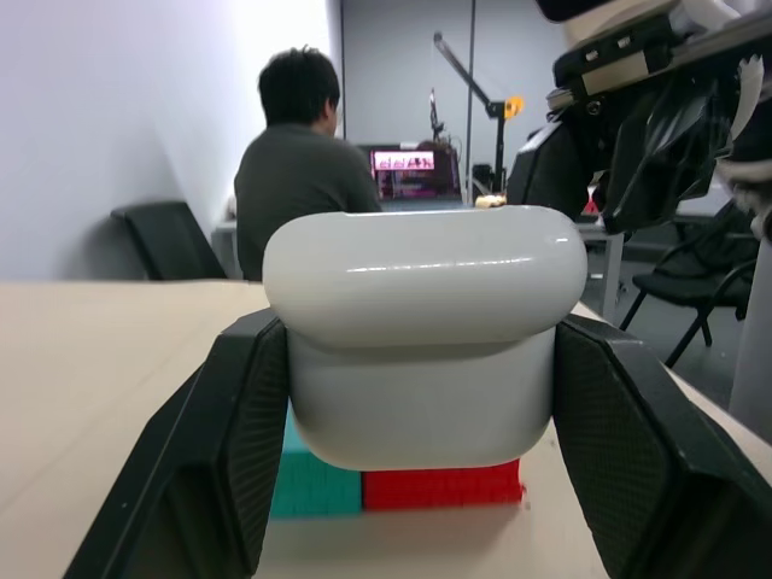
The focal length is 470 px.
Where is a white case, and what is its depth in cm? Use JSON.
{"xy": [423, 326], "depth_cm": 7.7}
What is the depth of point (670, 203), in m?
0.145
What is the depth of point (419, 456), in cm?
8.9
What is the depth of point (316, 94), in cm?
109.9
